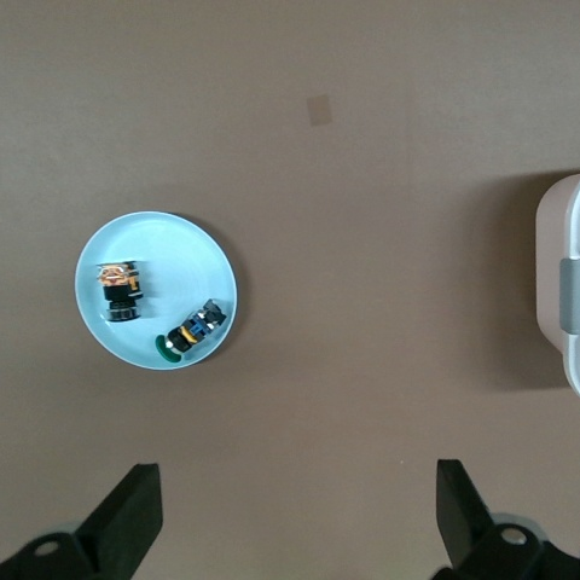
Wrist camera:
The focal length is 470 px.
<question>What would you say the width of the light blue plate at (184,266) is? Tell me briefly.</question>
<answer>Close to 7.3 inches.</answer>
